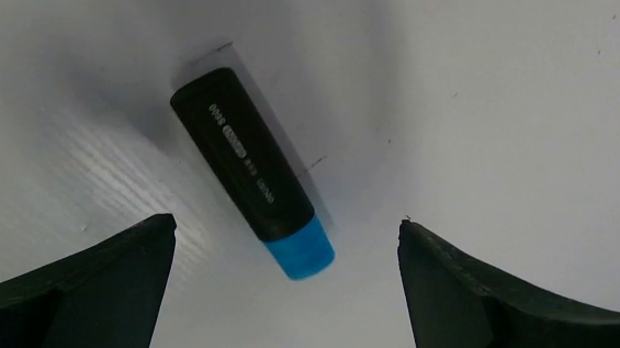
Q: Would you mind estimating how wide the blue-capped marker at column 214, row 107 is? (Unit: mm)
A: Best guess: 26 mm.
